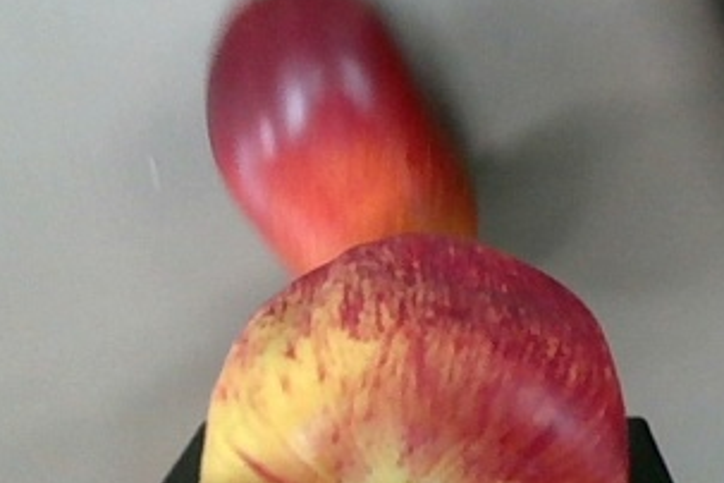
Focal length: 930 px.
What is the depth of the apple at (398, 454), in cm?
12.5
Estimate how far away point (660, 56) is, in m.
0.31
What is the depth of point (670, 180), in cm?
31.8
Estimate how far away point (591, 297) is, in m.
0.33
